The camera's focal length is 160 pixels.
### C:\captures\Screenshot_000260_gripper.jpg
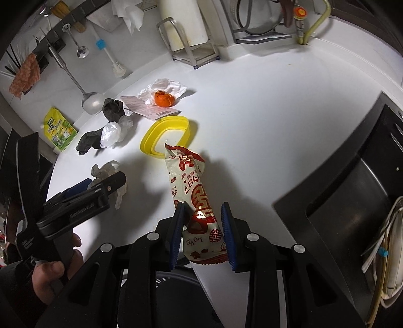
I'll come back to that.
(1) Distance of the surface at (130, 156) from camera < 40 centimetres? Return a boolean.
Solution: true
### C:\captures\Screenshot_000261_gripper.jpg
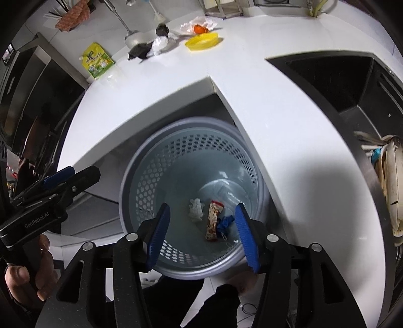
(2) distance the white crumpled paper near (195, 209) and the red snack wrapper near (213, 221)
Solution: 6.0 centimetres
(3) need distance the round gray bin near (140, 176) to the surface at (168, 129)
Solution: 11.5 centimetres
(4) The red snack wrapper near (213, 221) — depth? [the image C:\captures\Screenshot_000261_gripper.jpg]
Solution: 41.9 centimetres
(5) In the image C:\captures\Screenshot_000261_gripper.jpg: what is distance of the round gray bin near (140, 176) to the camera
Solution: 30.8 centimetres
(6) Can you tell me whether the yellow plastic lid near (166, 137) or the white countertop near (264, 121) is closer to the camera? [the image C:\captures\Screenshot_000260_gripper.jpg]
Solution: the white countertop
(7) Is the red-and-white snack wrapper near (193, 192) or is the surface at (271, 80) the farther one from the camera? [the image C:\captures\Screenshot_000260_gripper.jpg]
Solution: the surface at (271, 80)
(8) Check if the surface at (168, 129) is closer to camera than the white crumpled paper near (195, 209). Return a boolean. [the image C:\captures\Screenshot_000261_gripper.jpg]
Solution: true
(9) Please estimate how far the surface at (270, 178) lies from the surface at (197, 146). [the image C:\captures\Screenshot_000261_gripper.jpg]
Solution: 22.1 centimetres
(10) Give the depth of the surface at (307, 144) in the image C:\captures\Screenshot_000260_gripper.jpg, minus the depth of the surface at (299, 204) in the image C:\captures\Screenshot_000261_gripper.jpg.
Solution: 4.1 centimetres
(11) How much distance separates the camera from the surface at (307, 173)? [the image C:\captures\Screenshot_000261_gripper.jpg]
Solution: 11.2 centimetres
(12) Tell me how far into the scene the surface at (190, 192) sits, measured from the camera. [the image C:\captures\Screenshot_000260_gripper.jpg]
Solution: 11.3 centimetres
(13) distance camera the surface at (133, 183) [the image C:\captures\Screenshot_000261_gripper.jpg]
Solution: 29.1 centimetres
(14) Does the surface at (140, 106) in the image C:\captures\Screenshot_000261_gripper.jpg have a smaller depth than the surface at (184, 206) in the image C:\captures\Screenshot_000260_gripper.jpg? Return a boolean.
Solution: false
